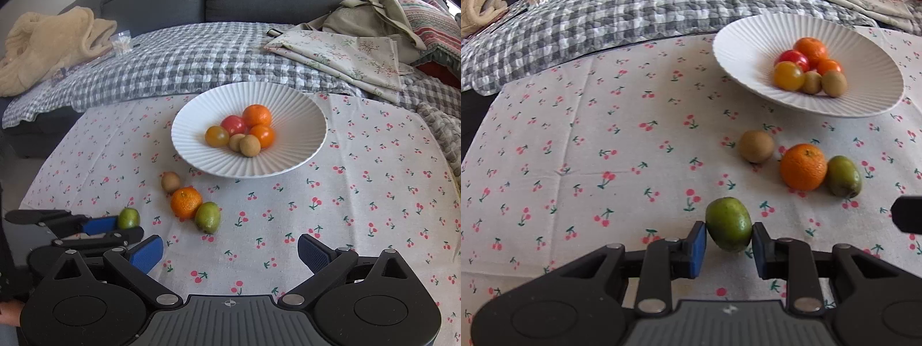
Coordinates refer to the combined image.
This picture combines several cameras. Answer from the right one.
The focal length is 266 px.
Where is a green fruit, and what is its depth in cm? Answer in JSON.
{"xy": [728, 223], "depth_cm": 14.6}
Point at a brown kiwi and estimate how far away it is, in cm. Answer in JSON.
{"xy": [757, 147], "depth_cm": 20.6}
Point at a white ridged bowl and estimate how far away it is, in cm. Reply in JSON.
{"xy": [742, 54], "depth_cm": 27.9}
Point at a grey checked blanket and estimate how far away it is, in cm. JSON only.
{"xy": [626, 7], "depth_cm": 33.0}
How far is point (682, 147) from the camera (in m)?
0.229
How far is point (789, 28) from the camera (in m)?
0.317
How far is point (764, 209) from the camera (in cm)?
19.3
